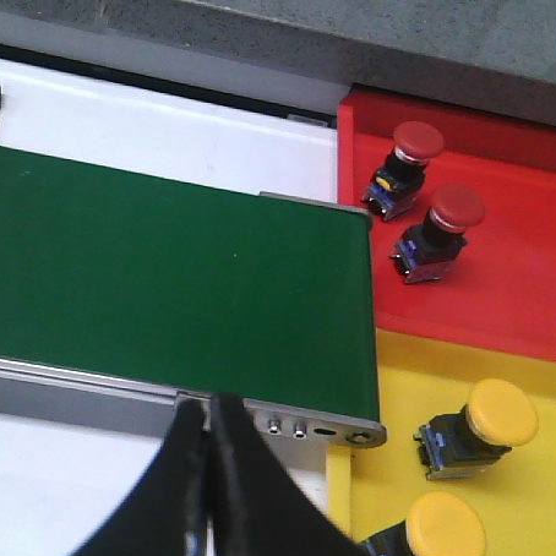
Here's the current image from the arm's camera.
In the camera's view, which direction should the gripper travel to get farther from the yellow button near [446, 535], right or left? left
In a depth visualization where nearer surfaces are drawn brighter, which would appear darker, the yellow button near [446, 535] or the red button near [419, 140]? the red button
